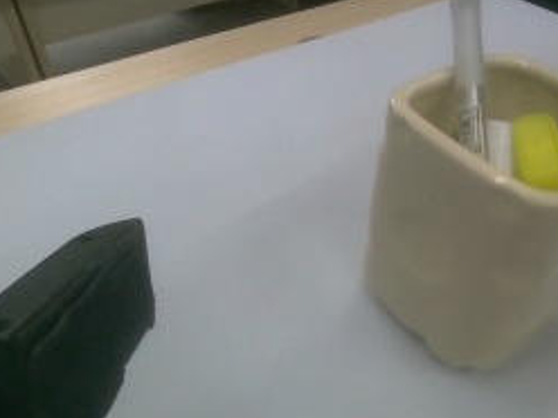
1. dist the point at (46,7) to the point at (16,246)?
A: 130.6 cm
B: 62.8 cm
A
2. How far away from the viewer does the point at (156,100) sit?
A: 38.0 cm
B: 84.8 cm
C: 56.8 cm
D: 25.4 cm
A
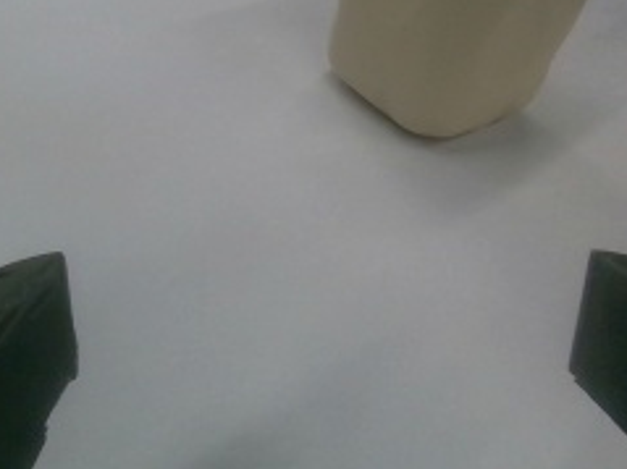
3. dist the point at (116,336) to the point at (163,148)?
A: 18.4 cm
B: 9.0 cm
B
4. How far away from the viewer does the point at (163,148) sit?
A: 13.5 cm
B: 22.5 cm
C: 8.1 cm
B
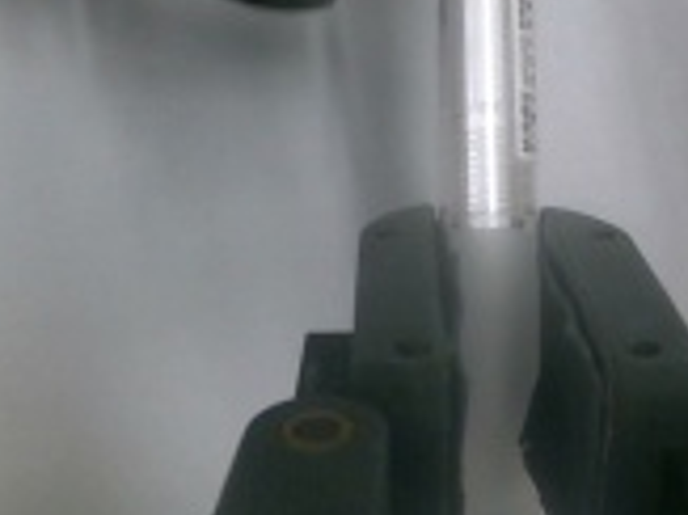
5. dist the point at (542,27) to the point at (432,394)?
A: 23.4 cm
B: 10.7 cm
C: 4.9 cm
B
6. How far away from the viewer does the point at (162,14) sit?
A: 8.3 cm
B: 35.8 cm
C: 74.3 cm
D: 17.2 cm
D
